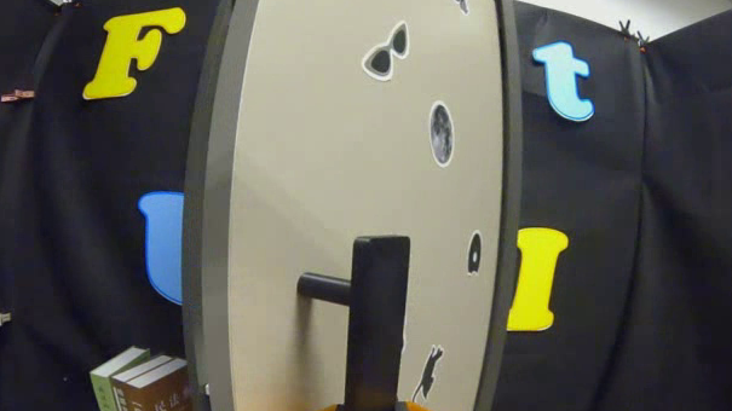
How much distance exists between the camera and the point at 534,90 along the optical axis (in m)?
1.068

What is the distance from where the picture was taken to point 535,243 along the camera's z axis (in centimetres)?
105.9

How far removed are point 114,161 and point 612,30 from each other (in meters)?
1.657

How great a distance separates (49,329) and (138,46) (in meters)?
0.929

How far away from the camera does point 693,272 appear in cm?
80.9

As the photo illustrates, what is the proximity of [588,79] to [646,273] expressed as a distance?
740mm

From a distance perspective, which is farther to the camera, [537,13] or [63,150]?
[537,13]

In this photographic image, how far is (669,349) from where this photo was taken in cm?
82.8

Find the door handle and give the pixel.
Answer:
(375, 326)

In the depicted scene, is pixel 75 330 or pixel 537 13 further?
pixel 537 13

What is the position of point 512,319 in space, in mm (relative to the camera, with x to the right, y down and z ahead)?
(424, 374, 1048)

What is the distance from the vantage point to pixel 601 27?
3.638 feet

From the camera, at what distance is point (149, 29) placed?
2.898 feet

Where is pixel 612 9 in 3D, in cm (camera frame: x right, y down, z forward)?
(95.0, -91.1, 114.8)

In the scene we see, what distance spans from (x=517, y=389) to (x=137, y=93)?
1.460 meters

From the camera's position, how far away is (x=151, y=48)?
878 mm

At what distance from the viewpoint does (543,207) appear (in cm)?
106.6
